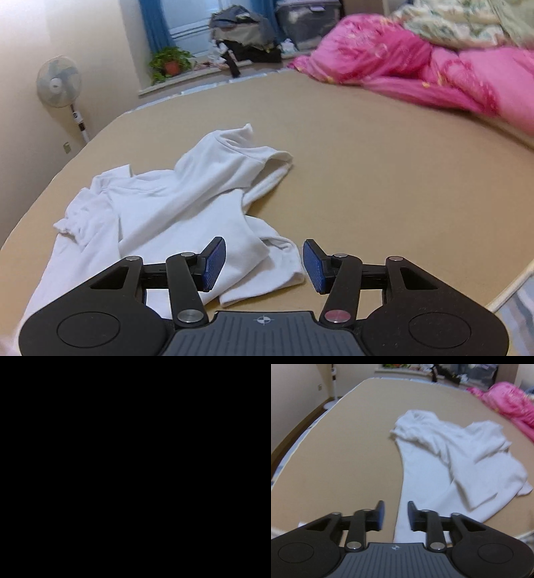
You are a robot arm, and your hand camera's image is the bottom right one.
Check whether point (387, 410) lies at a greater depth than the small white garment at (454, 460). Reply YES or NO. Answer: YES.
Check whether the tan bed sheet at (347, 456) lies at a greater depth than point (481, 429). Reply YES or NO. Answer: NO.
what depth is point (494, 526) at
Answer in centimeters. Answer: 27.6 cm.
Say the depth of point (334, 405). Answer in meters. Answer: 0.667 m.
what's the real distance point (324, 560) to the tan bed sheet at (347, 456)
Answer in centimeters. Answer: 37.7 cm.
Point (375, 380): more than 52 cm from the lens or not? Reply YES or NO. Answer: YES.
